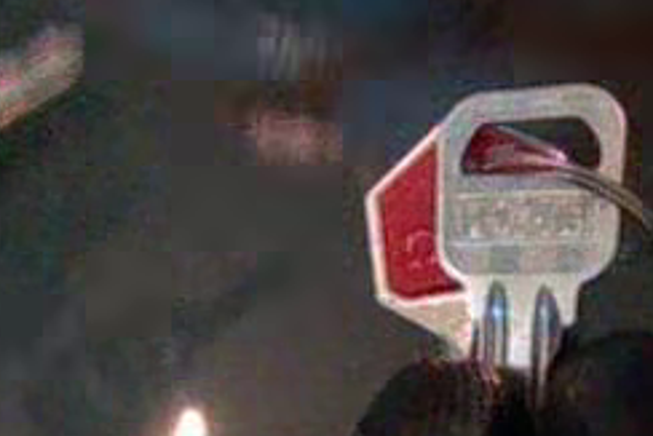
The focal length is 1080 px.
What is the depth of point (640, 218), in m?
0.10
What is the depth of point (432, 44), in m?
0.16
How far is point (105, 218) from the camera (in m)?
0.15
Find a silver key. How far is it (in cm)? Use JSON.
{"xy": [512, 228], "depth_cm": 10.0}
